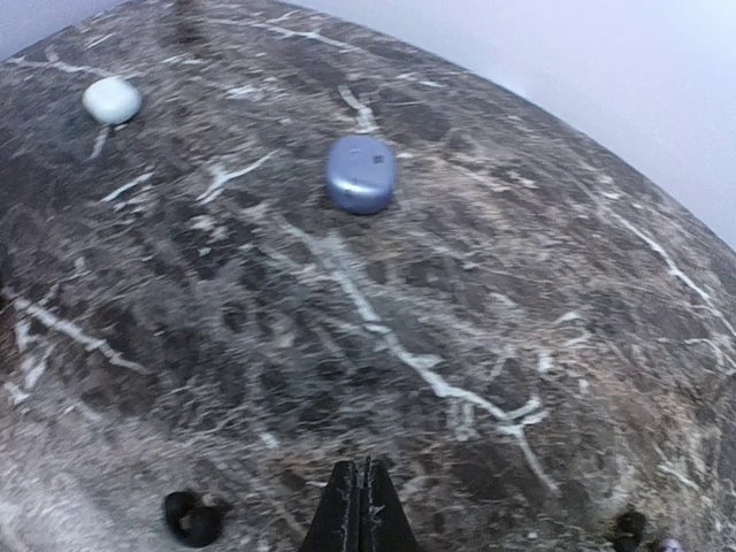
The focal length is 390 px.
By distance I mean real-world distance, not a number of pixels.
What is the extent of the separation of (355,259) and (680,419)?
0.843 ft

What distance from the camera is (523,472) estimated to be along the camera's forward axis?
0.570 ft

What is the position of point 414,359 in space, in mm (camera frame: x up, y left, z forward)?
(-43, -30, 202)

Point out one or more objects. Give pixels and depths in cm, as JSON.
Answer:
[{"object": "white case", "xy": [110, 100], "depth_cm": 26.0}]

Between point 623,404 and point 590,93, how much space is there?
1.211ft

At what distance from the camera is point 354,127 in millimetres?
308

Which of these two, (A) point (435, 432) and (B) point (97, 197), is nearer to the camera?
(A) point (435, 432)

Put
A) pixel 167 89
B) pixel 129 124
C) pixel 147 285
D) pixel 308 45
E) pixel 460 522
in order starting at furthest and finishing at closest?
pixel 308 45
pixel 167 89
pixel 129 124
pixel 147 285
pixel 460 522

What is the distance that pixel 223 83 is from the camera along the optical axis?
12.71 inches

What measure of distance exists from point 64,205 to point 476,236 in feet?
0.946

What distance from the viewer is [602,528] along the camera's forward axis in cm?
15.7

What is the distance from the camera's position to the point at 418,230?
0.830ft

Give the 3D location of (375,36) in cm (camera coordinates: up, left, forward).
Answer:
(30.7, -2.4, 43.9)

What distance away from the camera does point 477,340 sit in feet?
0.702

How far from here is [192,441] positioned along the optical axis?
15.9 centimetres

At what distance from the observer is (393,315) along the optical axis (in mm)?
215

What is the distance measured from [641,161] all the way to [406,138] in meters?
0.331

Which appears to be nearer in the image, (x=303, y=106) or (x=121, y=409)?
(x=121, y=409)
